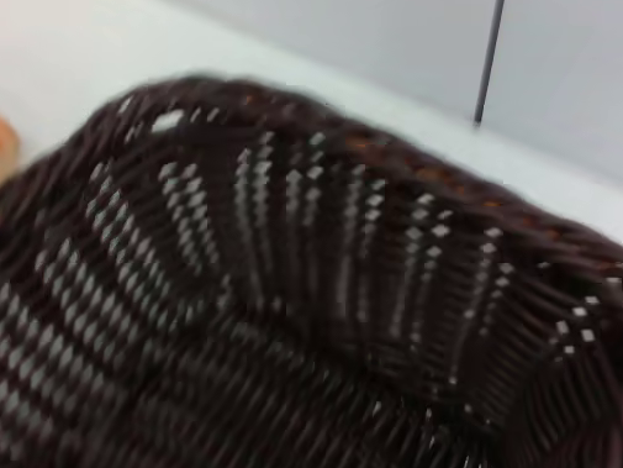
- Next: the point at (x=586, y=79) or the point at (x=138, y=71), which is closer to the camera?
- the point at (x=586, y=79)
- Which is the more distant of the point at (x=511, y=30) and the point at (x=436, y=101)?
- the point at (x=436, y=101)
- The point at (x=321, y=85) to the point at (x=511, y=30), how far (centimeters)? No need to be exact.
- 12cm
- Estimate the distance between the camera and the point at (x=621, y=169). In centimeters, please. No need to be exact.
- 35cm
